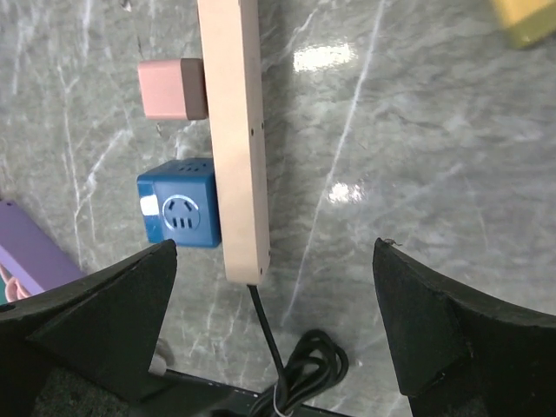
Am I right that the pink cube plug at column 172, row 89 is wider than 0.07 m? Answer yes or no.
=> No.
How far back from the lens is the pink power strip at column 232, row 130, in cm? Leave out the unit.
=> 23.5
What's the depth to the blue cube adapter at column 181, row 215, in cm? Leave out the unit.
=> 26.2
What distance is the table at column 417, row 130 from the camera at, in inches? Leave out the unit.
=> 9.3
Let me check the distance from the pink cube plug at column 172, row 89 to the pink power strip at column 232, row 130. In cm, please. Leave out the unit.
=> 4.9
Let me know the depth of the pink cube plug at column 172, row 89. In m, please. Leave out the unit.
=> 0.232
